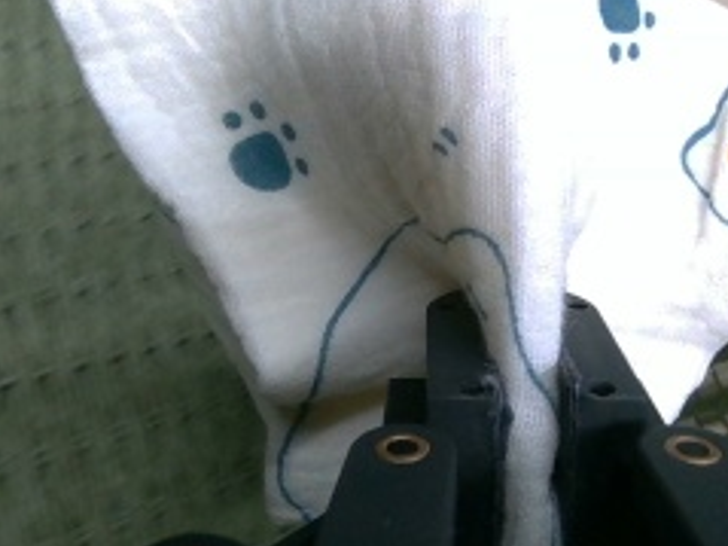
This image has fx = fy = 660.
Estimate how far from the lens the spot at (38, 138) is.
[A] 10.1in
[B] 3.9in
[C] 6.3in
A
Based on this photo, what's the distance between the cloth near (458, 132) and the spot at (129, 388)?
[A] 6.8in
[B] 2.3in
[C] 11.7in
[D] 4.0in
A
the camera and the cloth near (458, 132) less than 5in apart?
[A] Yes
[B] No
A
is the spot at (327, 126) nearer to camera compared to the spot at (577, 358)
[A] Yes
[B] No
B
